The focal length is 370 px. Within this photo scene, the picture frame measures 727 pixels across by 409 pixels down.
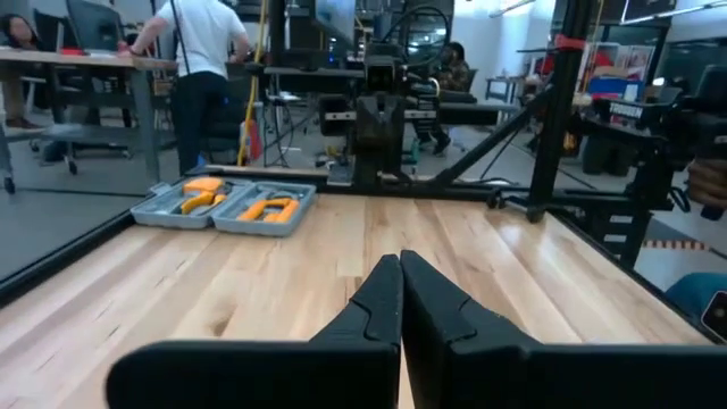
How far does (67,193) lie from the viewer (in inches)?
102.61

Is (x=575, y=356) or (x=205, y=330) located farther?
(x=205, y=330)

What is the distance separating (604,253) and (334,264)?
0.415 meters

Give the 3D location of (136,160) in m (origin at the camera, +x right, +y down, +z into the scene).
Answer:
(-2.179, -0.449, 3.465)

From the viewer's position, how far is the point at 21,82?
8.943 feet

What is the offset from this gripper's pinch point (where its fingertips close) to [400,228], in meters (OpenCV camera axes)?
(0.047, 0.016, 0.508)

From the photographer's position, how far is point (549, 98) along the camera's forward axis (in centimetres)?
70.6

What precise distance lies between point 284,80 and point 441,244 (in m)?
0.790

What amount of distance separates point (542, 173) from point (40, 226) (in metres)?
2.632

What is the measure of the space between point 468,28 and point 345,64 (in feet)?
14.750

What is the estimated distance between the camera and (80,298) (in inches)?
15.58

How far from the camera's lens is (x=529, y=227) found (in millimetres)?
646

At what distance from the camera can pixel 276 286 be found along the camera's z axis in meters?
0.437

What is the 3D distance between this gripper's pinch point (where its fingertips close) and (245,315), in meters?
0.319

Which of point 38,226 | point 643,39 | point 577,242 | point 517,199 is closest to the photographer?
point 577,242

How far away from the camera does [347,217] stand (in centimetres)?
65.0

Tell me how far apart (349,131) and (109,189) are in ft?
9.235

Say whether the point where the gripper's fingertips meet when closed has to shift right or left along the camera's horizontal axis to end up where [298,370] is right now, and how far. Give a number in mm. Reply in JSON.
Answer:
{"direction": "left", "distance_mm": 17}

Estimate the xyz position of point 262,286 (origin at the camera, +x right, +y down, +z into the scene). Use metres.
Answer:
(-0.123, 0.093, 0.435)

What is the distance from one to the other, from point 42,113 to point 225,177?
3.564 m

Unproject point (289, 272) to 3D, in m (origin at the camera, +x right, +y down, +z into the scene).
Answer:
(-0.099, 0.082, 0.469)

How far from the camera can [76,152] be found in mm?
3525

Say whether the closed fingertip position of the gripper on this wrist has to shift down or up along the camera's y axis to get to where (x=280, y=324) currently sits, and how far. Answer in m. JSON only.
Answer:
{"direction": "down", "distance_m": 0.099}

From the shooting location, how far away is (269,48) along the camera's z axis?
3.567 feet

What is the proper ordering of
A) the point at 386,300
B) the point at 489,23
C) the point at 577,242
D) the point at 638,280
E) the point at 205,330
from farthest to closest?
the point at 489,23, the point at 577,242, the point at 638,280, the point at 205,330, the point at 386,300

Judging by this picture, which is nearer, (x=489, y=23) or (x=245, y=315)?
(x=245, y=315)
